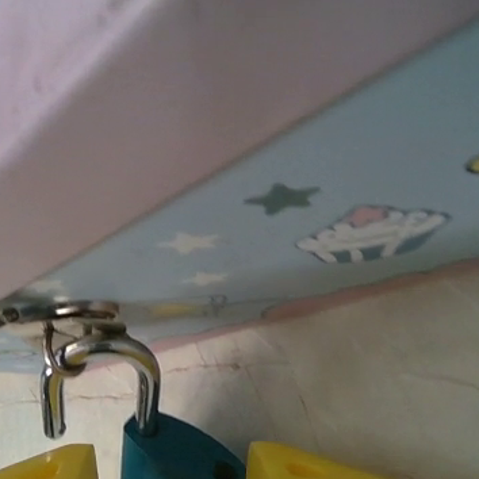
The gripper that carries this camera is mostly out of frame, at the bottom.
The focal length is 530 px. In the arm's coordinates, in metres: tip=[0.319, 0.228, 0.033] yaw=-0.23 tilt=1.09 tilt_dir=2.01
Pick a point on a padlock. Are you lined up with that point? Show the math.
Padlock: at (183, 478)
Where the gripper would land if it went straight down: (198, 468)
Offset right in the picture: about -0.003 m
Offset up in the picture: about -0.002 m
Picture right, in the arm's axes = (cos(yaw), sin(yaw)) = (cos(-0.23), sin(-0.23)) = (0.974, -0.228)
Picture up, in the arm's axes = (-sin(yaw), cos(yaw)) = (0.228, 0.974)
Move = offset right * picture right + offset up * picture up = -0.003 * (0.974, -0.228) + (-0.002) * (0.228, 0.974) = (-0.003, -0.001) m
Goal = tip + move = (0.319, 0.228) + (-0.003, -0.001) = (0.316, 0.227) m
Distance to move = sqrt((-0.003)^2 + (-0.001)^2) = 0.003 m
Lined up (within 0.02 m)? 0.003 < 0.02, so yes
